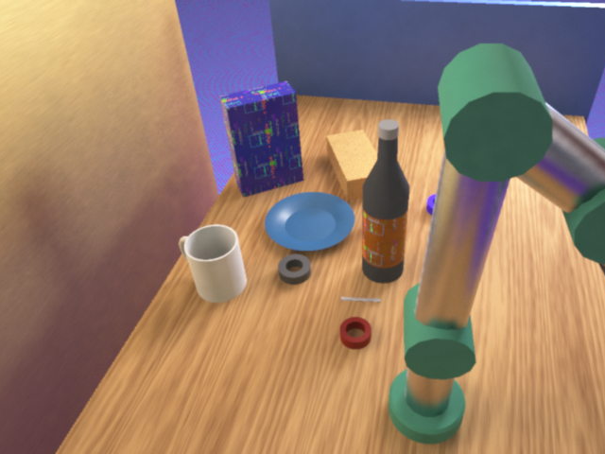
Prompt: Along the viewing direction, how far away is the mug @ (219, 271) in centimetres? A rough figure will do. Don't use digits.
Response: eighty-seven centimetres

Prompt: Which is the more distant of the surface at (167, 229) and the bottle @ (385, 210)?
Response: the surface at (167, 229)

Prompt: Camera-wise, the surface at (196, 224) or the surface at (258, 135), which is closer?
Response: the surface at (258, 135)

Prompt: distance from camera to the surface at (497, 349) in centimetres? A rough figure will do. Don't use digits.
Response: eighty centimetres

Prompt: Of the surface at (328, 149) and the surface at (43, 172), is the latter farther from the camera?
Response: no

